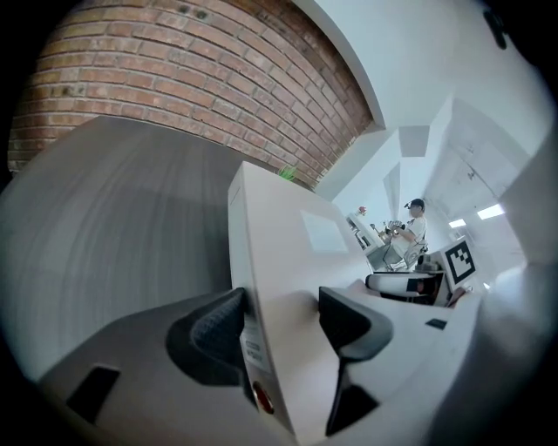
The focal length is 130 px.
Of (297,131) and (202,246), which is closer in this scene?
(202,246)

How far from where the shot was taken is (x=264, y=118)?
491 millimetres

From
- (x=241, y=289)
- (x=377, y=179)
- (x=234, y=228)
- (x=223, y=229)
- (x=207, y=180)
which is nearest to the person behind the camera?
(x=241, y=289)

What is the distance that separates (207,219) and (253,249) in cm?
16.9

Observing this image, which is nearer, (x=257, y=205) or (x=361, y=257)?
(x=257, y=205)

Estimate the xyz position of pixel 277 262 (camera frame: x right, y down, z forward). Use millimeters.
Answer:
(-1, 28, 95)

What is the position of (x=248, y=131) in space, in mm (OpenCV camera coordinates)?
(-132, -419, 509)

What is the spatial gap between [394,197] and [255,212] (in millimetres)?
2776

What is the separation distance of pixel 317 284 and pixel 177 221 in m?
0.21

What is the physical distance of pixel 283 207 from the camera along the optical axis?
0.407 ft

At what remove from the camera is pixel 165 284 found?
4.53 inches

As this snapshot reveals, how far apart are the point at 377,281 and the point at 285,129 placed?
27.38 inches

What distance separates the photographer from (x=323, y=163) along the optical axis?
0.83 m

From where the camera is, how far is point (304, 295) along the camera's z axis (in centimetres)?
9.2

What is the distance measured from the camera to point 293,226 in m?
0.12

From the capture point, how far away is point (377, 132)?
64.3 centimetres

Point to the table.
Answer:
[114,209]

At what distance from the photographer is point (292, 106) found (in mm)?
485

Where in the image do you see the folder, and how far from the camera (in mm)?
[287,244], 106 mm
